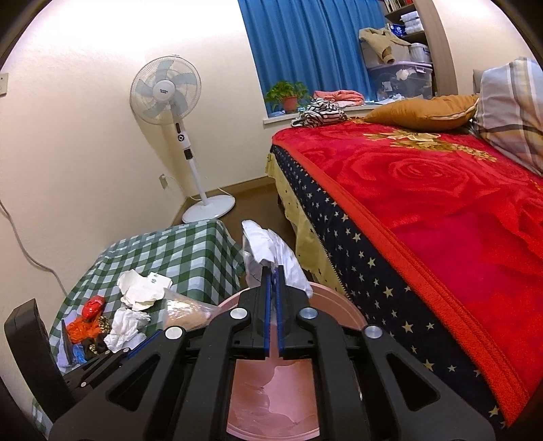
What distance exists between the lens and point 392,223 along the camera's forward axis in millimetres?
194

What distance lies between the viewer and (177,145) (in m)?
1.384

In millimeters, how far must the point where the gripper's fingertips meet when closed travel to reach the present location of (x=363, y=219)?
149

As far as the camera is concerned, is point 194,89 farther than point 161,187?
No

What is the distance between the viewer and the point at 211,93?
3.998 ft

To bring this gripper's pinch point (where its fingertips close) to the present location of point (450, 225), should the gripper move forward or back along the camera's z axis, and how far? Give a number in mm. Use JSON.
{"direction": "forward", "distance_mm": 25}

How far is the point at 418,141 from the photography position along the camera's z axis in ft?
1.361

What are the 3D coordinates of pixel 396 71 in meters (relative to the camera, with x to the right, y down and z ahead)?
(1.217, -1.468, 1.337)

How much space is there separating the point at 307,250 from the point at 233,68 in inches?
54.64

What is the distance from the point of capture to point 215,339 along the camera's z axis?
63mm

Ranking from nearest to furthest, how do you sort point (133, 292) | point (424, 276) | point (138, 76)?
point (424, 276), point (133, 292), point (138, 76)

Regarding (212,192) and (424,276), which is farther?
(212,192)

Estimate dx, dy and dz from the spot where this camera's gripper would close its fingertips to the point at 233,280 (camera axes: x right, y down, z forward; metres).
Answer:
(-0.097, 0.111, 0.386)

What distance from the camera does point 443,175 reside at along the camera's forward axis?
228 millimetres

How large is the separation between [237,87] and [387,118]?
3.485ft

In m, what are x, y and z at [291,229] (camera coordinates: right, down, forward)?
(0.105, 0.033, 1.112)

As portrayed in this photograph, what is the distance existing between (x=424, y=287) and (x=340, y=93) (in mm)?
1733

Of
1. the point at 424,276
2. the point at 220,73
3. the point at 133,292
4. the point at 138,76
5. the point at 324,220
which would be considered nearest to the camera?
the point at 424,276

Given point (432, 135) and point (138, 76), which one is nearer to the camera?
point (432, 135)

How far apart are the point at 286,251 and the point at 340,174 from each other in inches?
9.29

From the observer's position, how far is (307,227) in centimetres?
43.7

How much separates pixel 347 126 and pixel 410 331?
75.6cm

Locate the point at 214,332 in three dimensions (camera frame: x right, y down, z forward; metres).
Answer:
(-0.021, 0.040, 0.067)

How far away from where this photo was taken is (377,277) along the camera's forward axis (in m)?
0.185

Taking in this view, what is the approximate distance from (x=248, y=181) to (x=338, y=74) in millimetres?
1550

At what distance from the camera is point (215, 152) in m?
1.447

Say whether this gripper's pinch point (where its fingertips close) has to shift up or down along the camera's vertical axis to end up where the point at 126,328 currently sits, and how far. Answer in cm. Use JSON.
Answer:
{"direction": "down", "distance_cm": 13.2}
